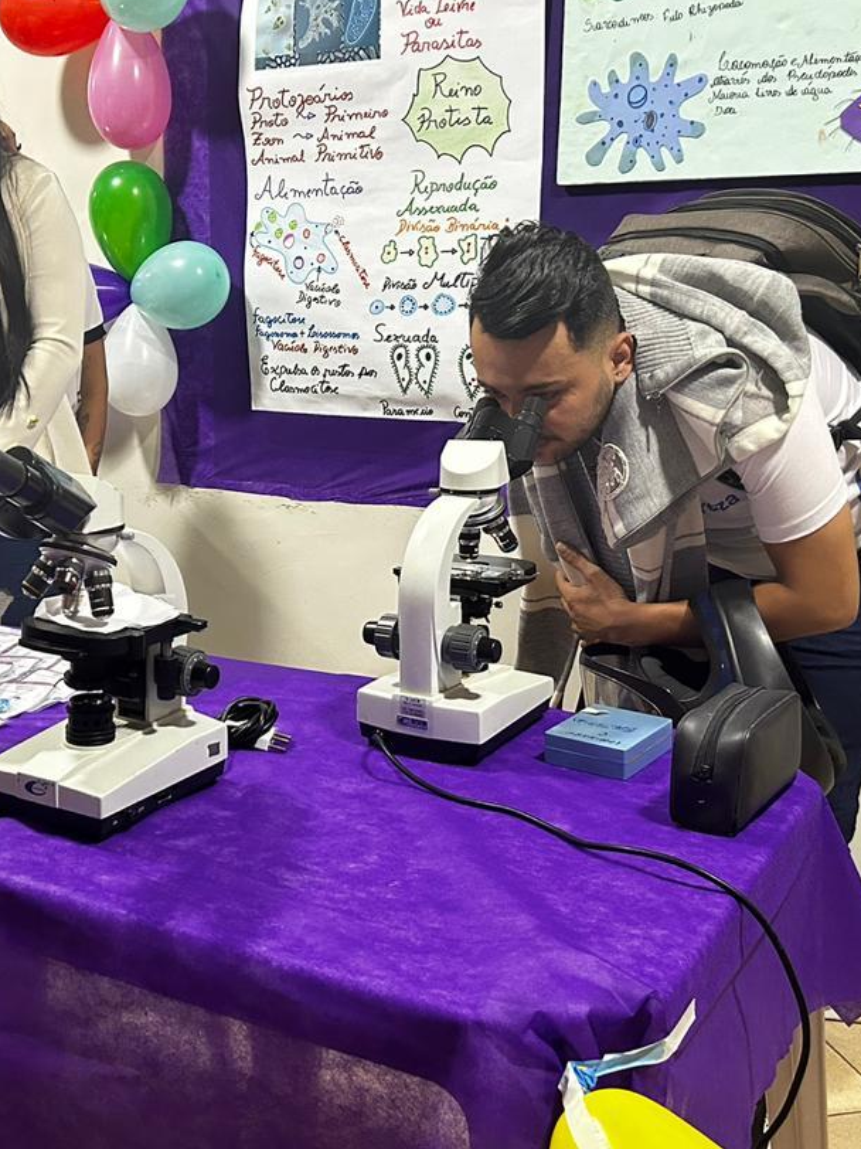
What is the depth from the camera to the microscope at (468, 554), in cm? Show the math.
Edges: (484, 396), (449, 759)
True size parallel to the image plane: about 37.9 cm
Apparent size = sqrt((484 - 449)^2 + (759 - 396)^2) = 365 px
Focal length: about 1280 px
Depth = focal length * true size / apparent size = 1280 * 37.9 / 365 = 132.9 cm
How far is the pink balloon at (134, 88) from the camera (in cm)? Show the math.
Edges: (130, 29), (130, 153)
True size parallel to the image plane: about 25.4 cm
Apparent size = 153 - 29 = 124 px
Depth = focal length * true size / apparent size = 1280 * 25.4 / 124 = 262.2 cm
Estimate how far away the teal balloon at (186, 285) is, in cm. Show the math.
Edges: (129, 285), (231, 285)
True size parallel to the image plane: about 20.7 cm
Apparent size = 231 - 129 = 102 px
Depth = focal length * true size / apparent size = 1280 * 20.7 / 102 = 259.8 cm
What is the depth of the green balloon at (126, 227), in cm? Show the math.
Edges: (130, 159), (130, 280)
True size parallel to the image plane: about 25.4 cm
Apparent size = 280 - 159 = 121 px
Depth = focal length * true size / apparent size = 1280 * 25.4 / 121 = 268.7 cm
